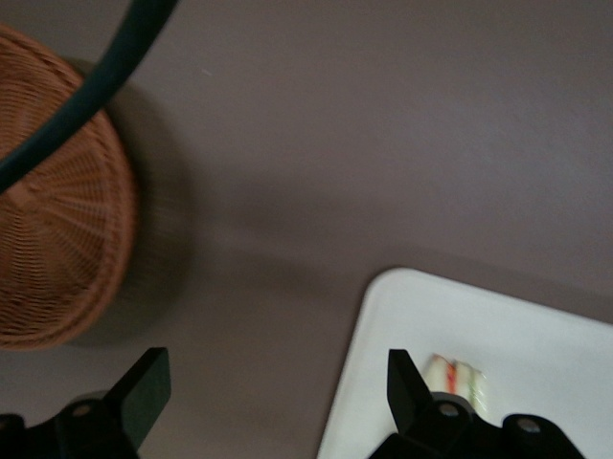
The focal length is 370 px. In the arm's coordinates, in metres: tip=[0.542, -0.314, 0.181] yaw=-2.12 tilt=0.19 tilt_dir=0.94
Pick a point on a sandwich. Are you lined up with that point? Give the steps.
Sandwich: at (459, 378)
Spot straight below the gripper: (332, 262)
Error right in the picture ~ 0.113 m
Error up in the picture ~ -0.101 m
Picture right, in the arm's axes = (cos(yaw), sin(yaw)) = (cos(-2.12), sin(-2.12)) = (-0.522, -0.853)
Picture up, in the arm's axes = (-sin(yaw), cos(yaw)) = (0.853, -0.522)
Move = error right * picture right + error up * picture up = 0.113 * (-0.522, -0.853) + (-0.101) * (0.853, -0.522) = (-0.145, -0.044) m
New position = tip + move = (0.542, -0.314) + (-0.145, -0.044) = (0.397, -0.358) m
Distance to move = sqrt((-0.145)**2 + (-0.044)**2) = 0.152 m
Lined up (within 0.02 m)? 0.152 >= 0.02, so no
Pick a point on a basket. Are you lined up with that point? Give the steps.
Basket: at (53, 219)
Spot straight below the gripper: (332, 262)
Error right in the picture ~ -0.274 m
Error up in the picture ~ 0.040 m
Picture right, in the arm's axes = (cos(yaw), sin(yaw)) = (cos(-2.12), sin(-2.12)) = (-0.522, -0.853)
Picture up, in the arm's axes = (-sin(yaw), cos(yaw)) = (0.853, -0.522)
Move = error right * picture right + error up * picture up = -0.274 * (-0.522, -0.853) + 0.040 * (0.853, -0.522) = (0.177, 0.213) m
New position = tip + move = (0.542, -0.314) + (0.177, 0.213) = (0.719, -0.101) m
Distance to move = sqrt(0.177**2 + 0.213**2) = 0.277 m
Lined up (within 0.02 m)? 0.277 >= 0.02, so no
